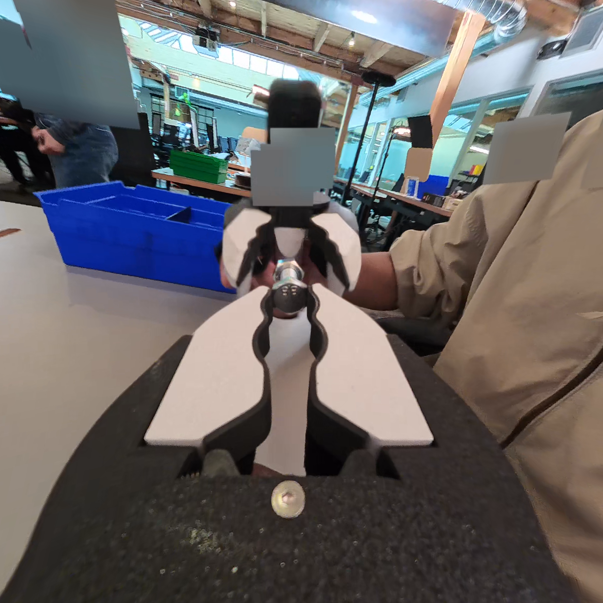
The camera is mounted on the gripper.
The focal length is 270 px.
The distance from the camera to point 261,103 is 235 centimetres.
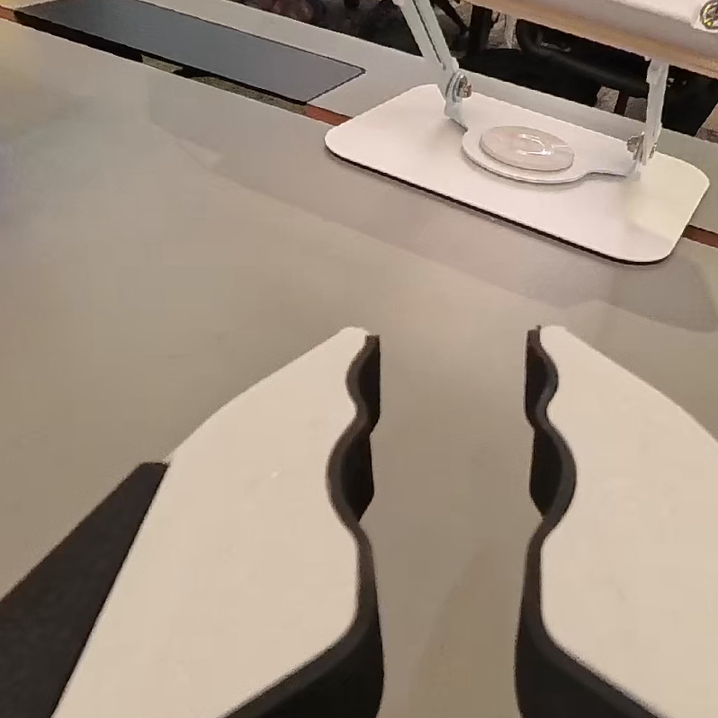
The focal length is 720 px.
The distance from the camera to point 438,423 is 28 centimetres.
